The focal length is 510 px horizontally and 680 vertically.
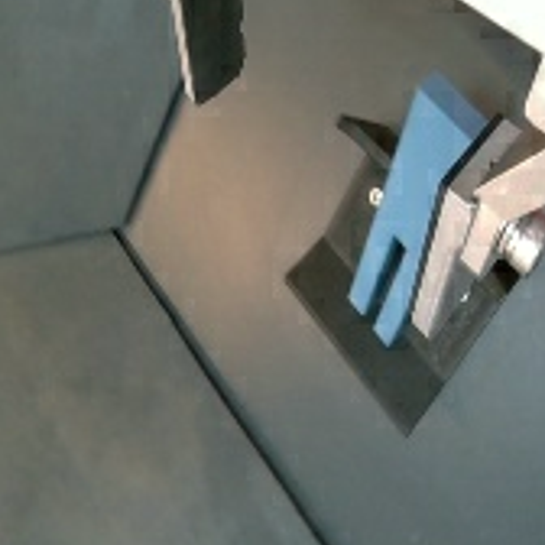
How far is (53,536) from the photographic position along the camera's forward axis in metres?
0.41

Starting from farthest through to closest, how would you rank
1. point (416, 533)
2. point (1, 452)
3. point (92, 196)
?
point (92, 196) → point (1, 452) → point (416, 533)

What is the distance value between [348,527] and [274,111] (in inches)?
10.09

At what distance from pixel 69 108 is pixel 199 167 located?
12.0 cm

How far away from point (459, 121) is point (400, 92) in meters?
0.12

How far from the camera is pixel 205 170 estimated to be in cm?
44.7

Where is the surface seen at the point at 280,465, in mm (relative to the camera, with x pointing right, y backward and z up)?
(7, -433, -124)

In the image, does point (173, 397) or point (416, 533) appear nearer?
point (416, 533)

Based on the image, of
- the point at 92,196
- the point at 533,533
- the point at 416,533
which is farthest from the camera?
the point at 92,196

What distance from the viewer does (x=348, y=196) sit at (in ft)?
1.21

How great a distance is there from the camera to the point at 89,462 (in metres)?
0.43

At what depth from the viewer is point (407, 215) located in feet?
0.92

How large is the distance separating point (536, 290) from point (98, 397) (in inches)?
14.09

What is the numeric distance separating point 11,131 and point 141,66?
4.97 inches

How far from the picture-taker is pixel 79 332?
0.47m

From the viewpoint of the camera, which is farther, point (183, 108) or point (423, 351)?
point (183, 108)

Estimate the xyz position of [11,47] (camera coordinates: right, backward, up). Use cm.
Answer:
(-21.6, -42.3, 14.0)

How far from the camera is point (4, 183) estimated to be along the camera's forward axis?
0.47 meters

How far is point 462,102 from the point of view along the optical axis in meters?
0.24

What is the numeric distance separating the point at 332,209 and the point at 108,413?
0.779ft

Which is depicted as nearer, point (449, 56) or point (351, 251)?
point (449, 56)

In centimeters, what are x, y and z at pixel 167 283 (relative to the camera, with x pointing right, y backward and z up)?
(-10.0, -48.4, -0.8)

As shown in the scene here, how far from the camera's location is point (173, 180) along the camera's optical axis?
468 mm
